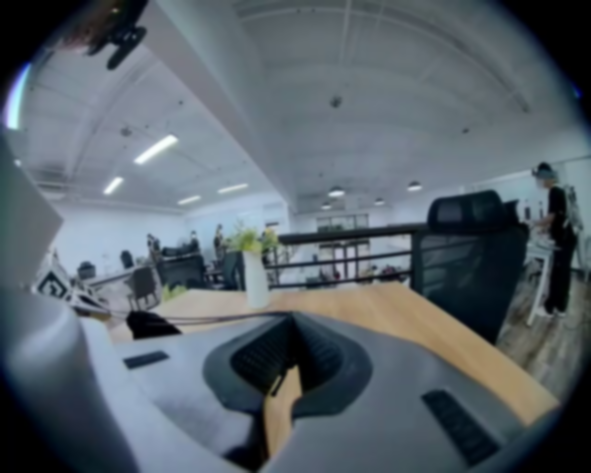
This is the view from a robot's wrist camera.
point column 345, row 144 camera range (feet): 10.8
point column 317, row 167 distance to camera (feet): 14.5
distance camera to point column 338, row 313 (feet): 1.4
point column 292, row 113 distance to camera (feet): 7.6
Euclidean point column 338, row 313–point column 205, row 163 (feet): 16.2
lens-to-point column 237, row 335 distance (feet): 0.2
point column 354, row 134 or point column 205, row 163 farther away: point column 205, row 163
